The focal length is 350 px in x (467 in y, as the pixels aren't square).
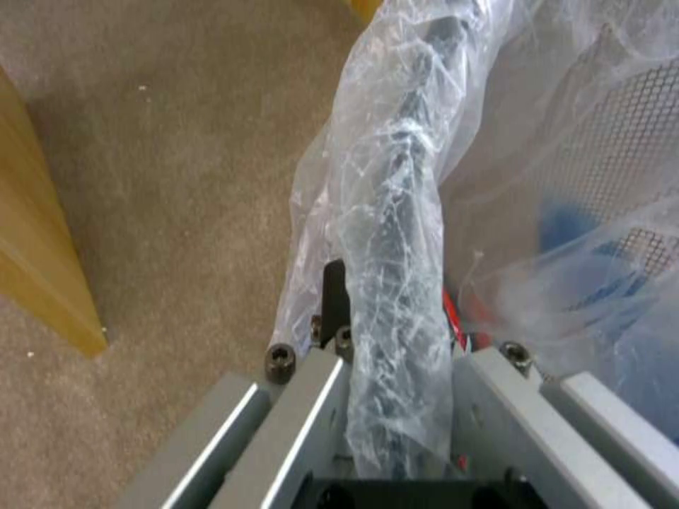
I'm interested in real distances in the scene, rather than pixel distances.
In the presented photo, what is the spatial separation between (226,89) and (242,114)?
0.057 m

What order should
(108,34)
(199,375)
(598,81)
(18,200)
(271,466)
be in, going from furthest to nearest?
(108,34)
(199,375)
(18,200)
(598,81)
(271,466)

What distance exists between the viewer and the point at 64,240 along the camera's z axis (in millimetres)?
472

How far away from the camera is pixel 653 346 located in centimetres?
19.5

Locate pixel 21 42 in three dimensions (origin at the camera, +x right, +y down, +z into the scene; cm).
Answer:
(-57.2, -29.0, 62.4)

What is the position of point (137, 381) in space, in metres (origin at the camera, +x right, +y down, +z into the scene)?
(-0.260, 0.121, 0.447)

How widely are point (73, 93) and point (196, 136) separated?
221mm

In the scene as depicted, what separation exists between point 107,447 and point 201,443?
17.74 inches

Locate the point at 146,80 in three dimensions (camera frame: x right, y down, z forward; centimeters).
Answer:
(-35.1, -24.2, 63.3)

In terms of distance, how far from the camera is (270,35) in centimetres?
72.5

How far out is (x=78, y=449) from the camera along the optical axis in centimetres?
41.0

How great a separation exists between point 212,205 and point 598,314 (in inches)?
20.00

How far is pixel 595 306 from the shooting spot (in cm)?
21.8

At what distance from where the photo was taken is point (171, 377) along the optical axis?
0.454 metres

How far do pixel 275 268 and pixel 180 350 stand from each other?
15.8 centimetres

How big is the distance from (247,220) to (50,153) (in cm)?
32.4

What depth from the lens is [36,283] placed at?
1.063ft

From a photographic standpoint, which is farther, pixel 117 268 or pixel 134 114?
pixel 134 114

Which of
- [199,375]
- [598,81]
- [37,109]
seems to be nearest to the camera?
[598,81]

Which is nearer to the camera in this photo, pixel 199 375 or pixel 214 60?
pixel 199 375

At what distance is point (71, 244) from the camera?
49.1cm

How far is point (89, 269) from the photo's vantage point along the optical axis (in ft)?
1.615
